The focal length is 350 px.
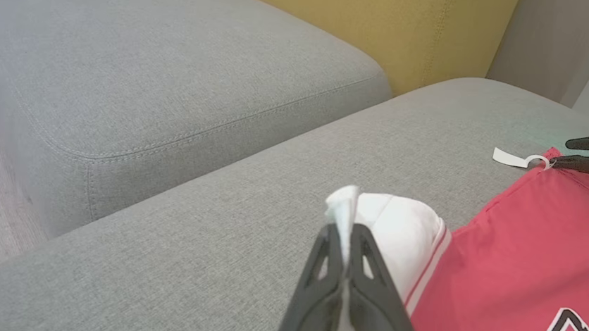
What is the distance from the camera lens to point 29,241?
0.711m

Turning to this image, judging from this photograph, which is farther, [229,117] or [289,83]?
[289,83]

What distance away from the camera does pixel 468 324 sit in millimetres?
180

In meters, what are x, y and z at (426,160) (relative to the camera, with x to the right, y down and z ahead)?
(0.129, -0.006, 0.327)

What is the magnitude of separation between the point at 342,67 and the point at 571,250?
0.454 m

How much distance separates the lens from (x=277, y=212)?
27.0 centimetres

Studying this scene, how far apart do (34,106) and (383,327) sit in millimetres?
524

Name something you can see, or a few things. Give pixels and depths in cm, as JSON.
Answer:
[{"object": "yellow cloth cushion", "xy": [350, 3], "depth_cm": 72.7}]

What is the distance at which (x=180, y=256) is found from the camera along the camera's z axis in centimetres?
23.6

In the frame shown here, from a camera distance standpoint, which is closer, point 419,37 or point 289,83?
point 289,83

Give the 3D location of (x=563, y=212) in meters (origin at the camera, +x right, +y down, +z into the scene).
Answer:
(0.229, 0.038, 0.260)

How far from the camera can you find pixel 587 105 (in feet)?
2.798

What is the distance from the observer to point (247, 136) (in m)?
0.479

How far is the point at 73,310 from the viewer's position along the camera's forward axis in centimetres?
20.5

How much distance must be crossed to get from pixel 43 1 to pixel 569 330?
89.3 centimetres

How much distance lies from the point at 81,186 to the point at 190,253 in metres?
0.229

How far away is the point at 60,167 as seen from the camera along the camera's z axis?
16.10 inches

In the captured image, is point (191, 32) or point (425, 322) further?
point (191, 32)
